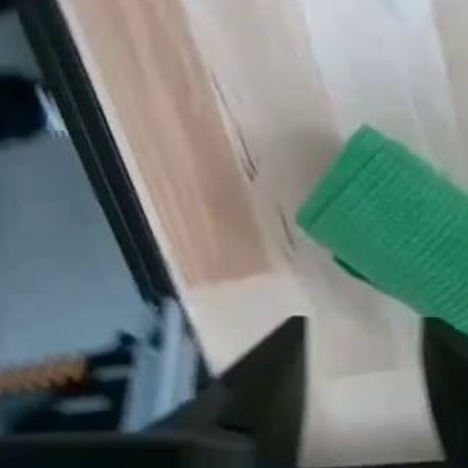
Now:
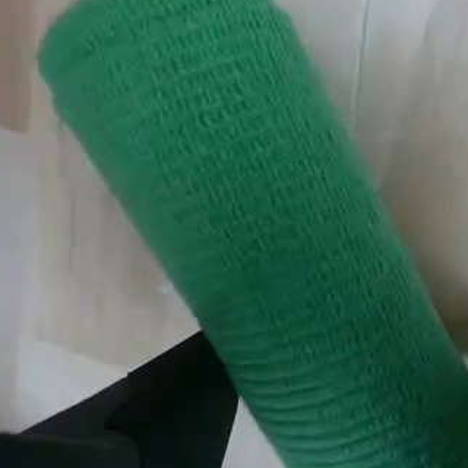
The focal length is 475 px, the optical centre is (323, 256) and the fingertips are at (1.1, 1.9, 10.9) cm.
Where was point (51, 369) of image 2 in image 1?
[357, 392]
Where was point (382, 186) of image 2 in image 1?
out of view
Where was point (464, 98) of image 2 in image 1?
out of view
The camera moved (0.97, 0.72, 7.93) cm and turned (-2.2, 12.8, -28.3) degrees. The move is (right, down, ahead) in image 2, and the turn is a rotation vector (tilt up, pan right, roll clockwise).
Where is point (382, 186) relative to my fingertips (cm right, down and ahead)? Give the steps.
In image 1: out of view, so can't triangulate
Depth: about 10.0 cm
Right of the camera = (x - centre x) * depth / focal length = (382 - 323) * 10.0 / 475 = 1.2 cm
Down from the camera = (y - centre y) * depth / focal length = (186 - 256) * 10.0 / 475 = -1.5 cm
From the fingertips = (right, down, depth) - fingertips = (1.2, -1.5, 10.0) - (1.1, 1.9, 10.9) = (0.1, -3.4, -0.9) cm
Between the fingers? no
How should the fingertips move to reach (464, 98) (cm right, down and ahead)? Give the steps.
In image 1: out of view, so can't triangulate
Depth: about 9.2 cm
Right of the camera = (x - centre x) * depth / focal length = (464 - 323) * 9.2 / 475 = 2.7 cm
Down from the camera = (y - centre y) * depth / focal length = (98 - 256) * 9.2 / 475 = -3.1 cm
From the fingertips = (right, down, depth) - fingertips = (2.7, -3.1, 9.2) - (1.1, 1.9, 10.9) = (1.6, -5.0, -1.7) cm
Between the fingers? no
